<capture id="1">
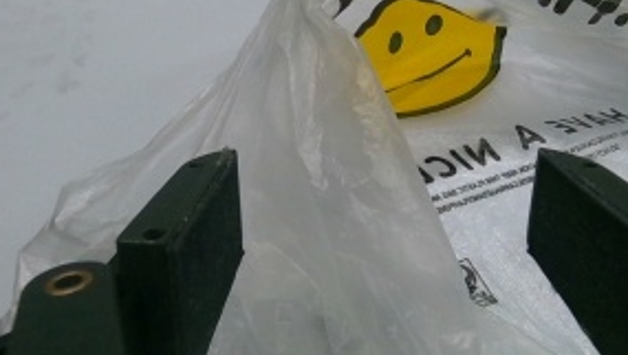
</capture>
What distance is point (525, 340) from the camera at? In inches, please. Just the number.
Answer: 7.0
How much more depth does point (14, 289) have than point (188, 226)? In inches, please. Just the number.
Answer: 4.5
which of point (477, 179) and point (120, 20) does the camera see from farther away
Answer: point (120, 20)
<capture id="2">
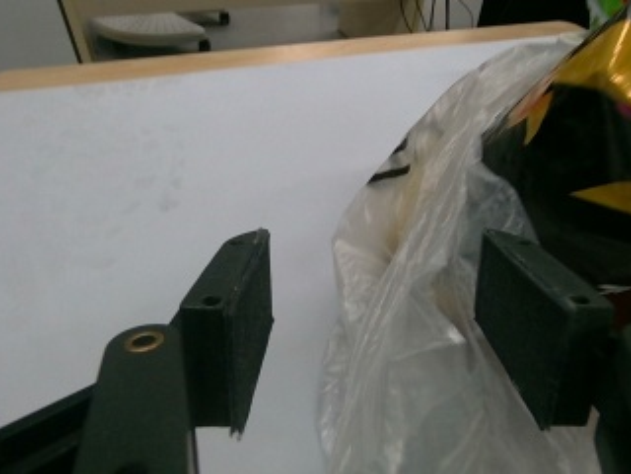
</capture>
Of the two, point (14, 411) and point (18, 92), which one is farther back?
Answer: point (18, 92)
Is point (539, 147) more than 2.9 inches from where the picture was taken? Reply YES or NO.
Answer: YES
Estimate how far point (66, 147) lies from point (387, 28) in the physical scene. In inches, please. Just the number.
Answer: 66.1
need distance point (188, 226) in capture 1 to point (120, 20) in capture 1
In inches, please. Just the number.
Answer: 10.8
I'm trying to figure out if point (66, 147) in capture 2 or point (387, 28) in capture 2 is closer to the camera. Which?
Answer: point (66, 147) in capture 2
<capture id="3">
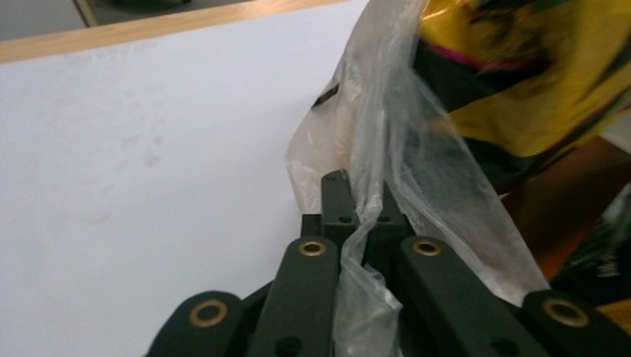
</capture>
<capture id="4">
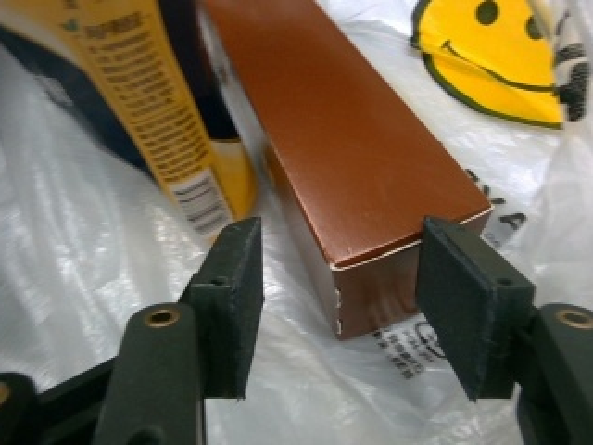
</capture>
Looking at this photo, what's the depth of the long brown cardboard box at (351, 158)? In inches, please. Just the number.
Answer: 4.3
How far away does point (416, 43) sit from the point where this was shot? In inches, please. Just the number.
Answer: 9.6
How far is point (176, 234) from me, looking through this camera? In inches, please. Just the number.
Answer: 6.7
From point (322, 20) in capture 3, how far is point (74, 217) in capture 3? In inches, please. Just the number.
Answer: 13.4
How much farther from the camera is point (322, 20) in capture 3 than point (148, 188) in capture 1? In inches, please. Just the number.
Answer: 7.2
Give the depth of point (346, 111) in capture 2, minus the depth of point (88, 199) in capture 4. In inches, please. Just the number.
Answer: 7.6
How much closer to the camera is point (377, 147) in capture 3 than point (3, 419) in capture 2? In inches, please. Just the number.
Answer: 3.2
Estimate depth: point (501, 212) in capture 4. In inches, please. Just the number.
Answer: 6.4
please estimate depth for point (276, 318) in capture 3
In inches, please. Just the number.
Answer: 2.1
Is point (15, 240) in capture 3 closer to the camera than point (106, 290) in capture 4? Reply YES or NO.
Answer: NO
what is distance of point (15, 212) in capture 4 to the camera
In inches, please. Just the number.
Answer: 7.3
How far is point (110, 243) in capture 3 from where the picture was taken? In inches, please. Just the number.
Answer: 8.0
